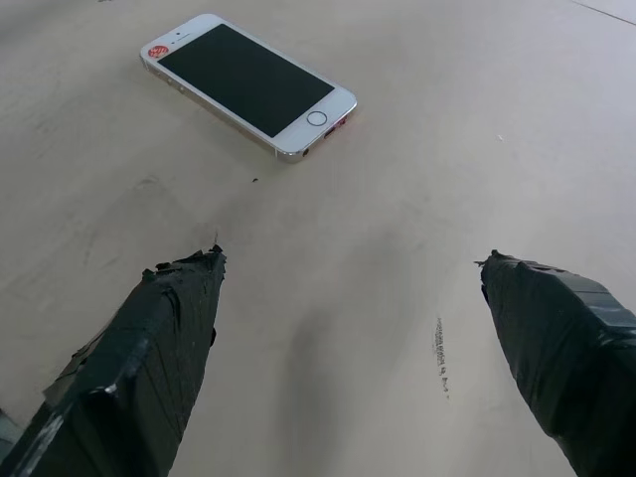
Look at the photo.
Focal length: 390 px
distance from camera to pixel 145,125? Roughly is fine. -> 199 mm
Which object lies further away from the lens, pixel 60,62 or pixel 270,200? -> pixel 60,62
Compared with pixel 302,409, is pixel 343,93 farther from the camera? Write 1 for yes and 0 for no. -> 1
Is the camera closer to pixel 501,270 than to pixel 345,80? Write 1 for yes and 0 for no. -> 1
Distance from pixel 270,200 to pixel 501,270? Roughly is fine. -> 108 mm
